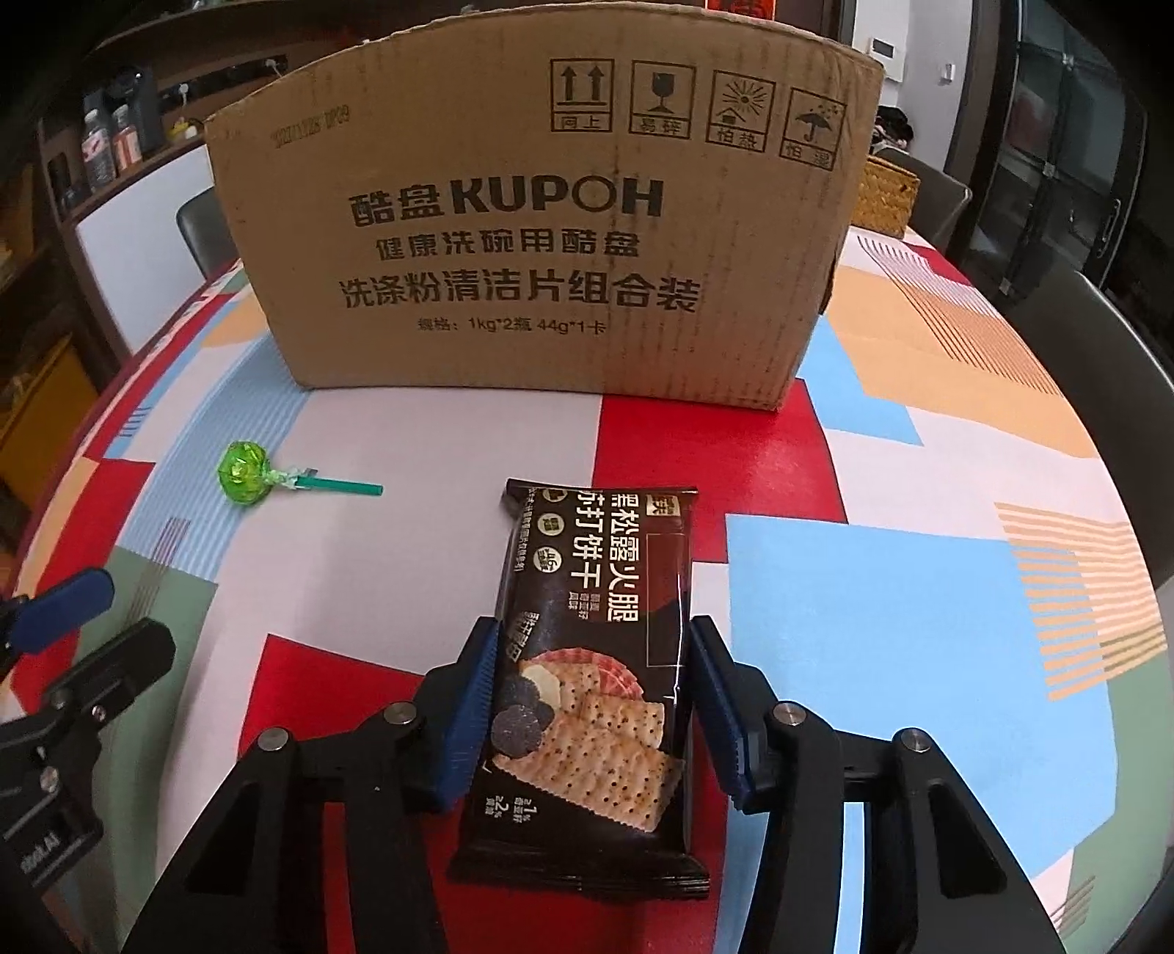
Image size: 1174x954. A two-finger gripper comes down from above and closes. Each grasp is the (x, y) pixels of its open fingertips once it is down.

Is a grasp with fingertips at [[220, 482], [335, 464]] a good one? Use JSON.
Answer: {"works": true}

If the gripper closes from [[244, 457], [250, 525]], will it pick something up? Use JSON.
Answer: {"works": true}

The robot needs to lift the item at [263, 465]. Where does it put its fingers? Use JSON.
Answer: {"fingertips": [[219, 530], [283, 438]]}

